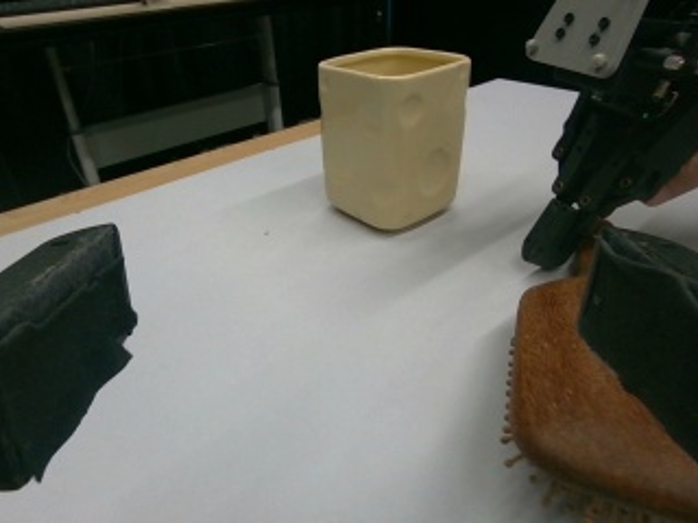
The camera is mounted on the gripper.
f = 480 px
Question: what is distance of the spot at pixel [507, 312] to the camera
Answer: 10.7in

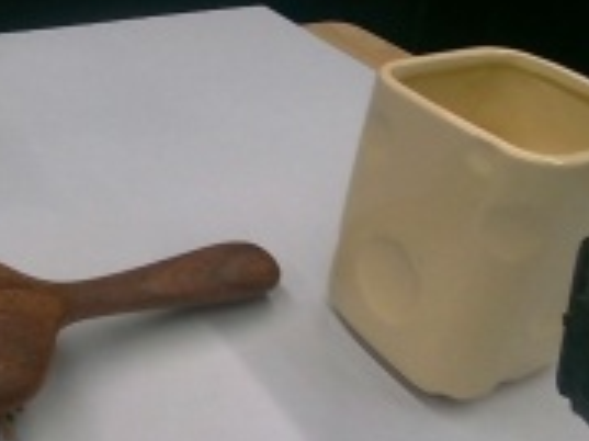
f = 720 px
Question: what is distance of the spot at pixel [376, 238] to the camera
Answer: 10.7in

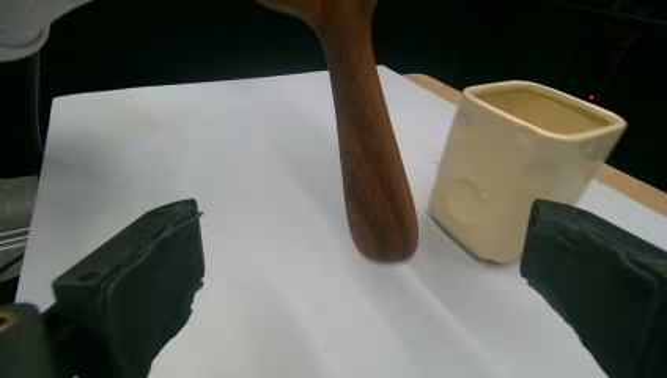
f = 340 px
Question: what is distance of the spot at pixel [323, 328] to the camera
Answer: 8.0in

